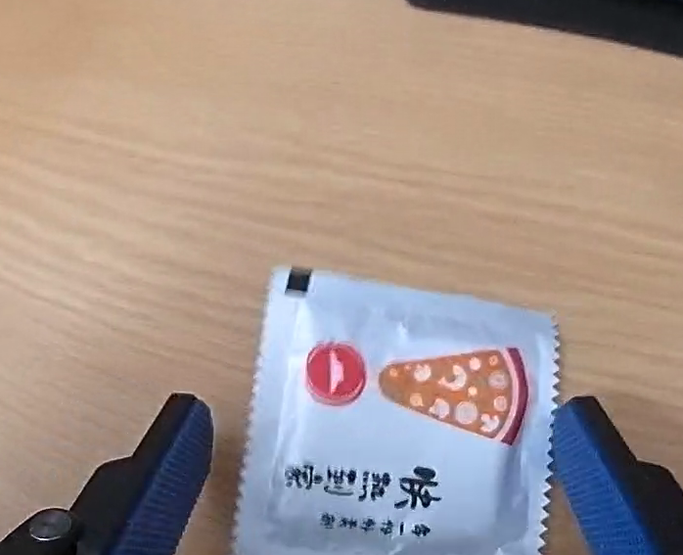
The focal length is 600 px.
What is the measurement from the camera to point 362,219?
0.155 metres

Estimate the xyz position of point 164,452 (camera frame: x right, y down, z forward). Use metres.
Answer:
(-0.031, 0.030, 0.098)

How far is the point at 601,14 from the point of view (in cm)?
18.3

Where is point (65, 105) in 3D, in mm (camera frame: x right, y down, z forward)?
(-101, -61, 196)

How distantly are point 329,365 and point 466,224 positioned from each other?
2.03 inches

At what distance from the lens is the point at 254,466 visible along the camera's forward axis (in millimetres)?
125

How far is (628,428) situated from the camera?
0.120 m

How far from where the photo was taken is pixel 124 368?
14.2 cm

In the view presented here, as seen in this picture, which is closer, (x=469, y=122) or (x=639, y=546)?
(x=639, y=546)

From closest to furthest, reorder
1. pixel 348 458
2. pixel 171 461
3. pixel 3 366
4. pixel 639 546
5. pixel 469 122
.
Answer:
pixel 639 546 → pixel 171 461 → pixel 348 458 → pixel 3 366 → pixel 469 122

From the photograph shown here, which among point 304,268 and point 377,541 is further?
point 304,268

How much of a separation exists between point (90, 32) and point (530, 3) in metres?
0.172

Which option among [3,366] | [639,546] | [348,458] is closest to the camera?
[639,546]

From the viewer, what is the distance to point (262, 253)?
0.154m

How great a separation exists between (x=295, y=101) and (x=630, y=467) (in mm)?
140

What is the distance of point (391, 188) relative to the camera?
0.521 ft

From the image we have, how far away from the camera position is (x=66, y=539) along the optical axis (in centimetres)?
7.3

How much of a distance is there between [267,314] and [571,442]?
73 mm

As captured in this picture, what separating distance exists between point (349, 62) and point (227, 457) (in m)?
0.126

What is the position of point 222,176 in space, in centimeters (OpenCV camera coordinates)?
(-3.4, -2.8, 16.8)

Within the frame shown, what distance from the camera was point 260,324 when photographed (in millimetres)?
144

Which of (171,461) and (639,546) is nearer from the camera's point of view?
(639,546)

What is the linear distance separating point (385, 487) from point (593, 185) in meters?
0.096
